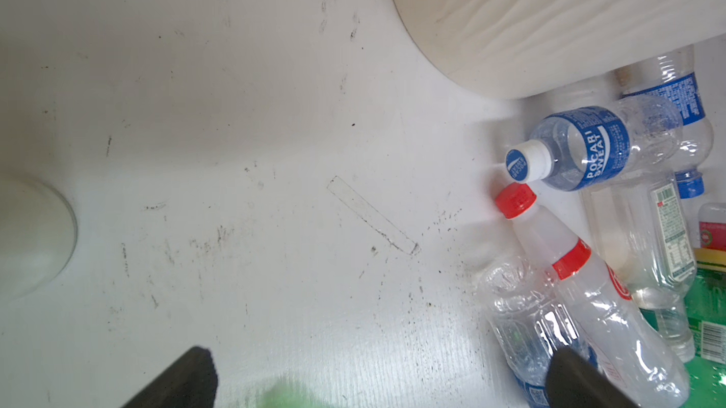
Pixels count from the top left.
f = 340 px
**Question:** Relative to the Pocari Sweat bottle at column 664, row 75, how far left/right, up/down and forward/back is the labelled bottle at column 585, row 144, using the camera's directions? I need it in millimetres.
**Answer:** left: 107, down: 65 and back: 56

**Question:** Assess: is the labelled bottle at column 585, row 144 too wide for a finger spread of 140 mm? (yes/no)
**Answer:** No

